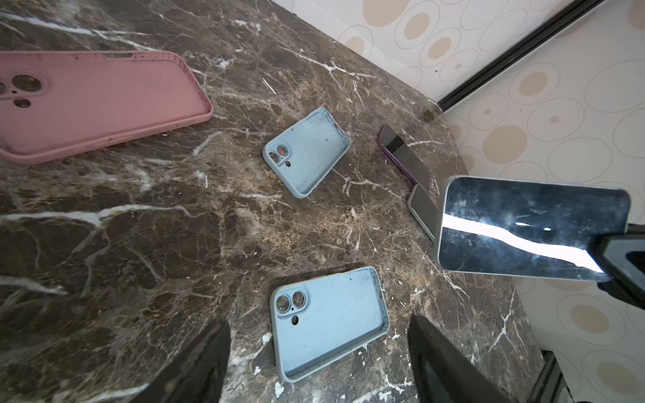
1. Could a small leftward step, from the camera's view, help line the gripper up with the phone?
no
2. To slip past the phone without contact, should the gripper travel along the right or left part of the frame?
left
